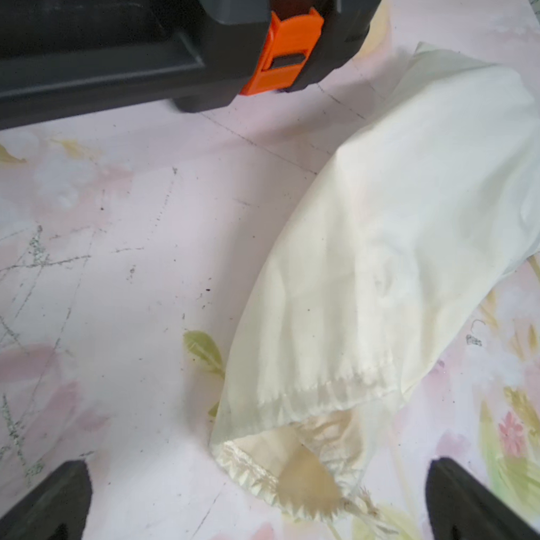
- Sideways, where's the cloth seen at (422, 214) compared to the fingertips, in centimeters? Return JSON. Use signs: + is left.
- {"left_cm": -9.4}
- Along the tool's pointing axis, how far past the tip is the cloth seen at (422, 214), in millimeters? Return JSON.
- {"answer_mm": 135}
